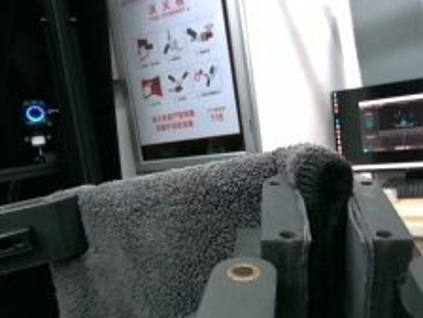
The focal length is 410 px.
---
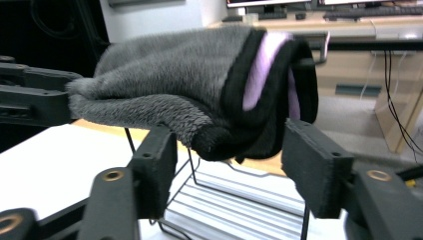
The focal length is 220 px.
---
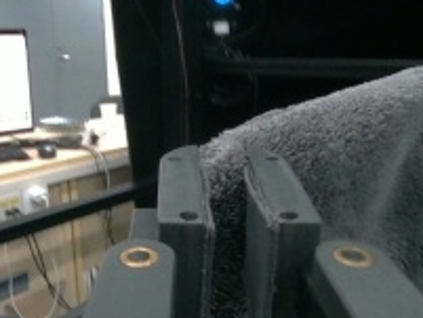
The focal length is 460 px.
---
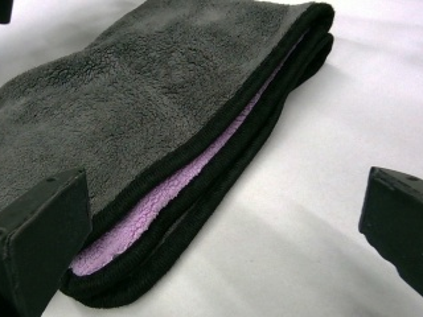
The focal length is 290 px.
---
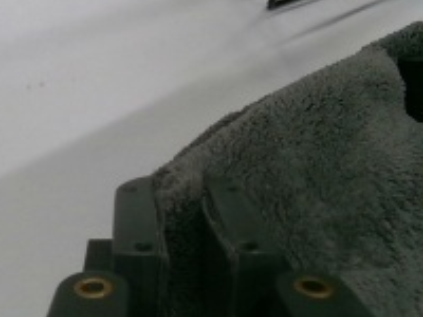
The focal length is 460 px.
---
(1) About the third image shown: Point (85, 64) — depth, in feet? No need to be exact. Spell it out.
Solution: seventeen feet
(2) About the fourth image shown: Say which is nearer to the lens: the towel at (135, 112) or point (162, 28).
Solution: the towel at (135, 112)
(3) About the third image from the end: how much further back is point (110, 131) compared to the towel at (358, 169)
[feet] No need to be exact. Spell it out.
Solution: five feet
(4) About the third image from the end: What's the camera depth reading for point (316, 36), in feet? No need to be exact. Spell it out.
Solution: four feet
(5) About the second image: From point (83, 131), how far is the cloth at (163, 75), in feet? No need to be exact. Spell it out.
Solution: two feet
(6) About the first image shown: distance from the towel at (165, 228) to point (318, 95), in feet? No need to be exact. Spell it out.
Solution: five feet
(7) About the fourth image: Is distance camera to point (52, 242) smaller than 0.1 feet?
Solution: no
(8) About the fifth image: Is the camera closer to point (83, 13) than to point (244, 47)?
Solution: yes
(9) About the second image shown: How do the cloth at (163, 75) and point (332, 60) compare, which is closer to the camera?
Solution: the cloth at (163, 75)
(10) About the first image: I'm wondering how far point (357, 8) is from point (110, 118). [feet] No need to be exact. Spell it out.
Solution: four feet
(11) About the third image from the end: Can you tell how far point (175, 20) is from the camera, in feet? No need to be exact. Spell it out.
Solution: four feet
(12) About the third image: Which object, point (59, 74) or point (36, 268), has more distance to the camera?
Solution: point (59, 74)
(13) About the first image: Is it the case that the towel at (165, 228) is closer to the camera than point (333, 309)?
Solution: no
